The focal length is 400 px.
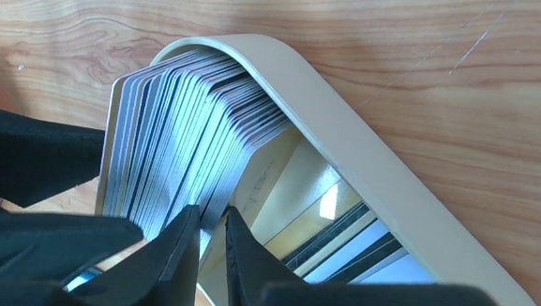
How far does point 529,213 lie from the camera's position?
5.65 inches

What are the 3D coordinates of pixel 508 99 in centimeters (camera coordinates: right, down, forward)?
(7.6, -1.7, 13.7)

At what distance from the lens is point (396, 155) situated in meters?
0.162

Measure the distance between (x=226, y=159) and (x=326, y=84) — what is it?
0.053m

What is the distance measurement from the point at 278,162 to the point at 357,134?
33 millimetres

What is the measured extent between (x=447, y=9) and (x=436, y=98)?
3.0 cm

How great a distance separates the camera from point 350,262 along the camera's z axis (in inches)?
7.17

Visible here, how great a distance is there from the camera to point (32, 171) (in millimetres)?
160

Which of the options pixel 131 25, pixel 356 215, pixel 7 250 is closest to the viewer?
pixel 7 250

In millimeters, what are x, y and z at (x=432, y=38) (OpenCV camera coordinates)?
(55, -39, 144)

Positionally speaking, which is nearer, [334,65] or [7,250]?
[7,250]

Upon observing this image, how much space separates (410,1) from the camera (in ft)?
0.475

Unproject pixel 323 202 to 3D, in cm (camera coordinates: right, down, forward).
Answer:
(2.3, 2.2, 18.1)

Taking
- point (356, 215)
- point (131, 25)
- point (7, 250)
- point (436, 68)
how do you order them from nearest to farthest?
point (7, 250) → point (436, 68) → point (356, 215) → point (131, 25)

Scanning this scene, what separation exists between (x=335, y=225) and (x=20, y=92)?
0.968ft

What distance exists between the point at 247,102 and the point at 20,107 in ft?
0.961

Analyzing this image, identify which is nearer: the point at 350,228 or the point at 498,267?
the point at 498,267

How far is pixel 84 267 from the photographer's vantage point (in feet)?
0.477

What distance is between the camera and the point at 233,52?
5.20 inches

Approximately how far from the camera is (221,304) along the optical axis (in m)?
0.178

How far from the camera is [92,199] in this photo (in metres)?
0.308

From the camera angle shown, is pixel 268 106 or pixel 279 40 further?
pixel 279 40

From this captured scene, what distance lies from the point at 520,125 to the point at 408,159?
37 millimetres
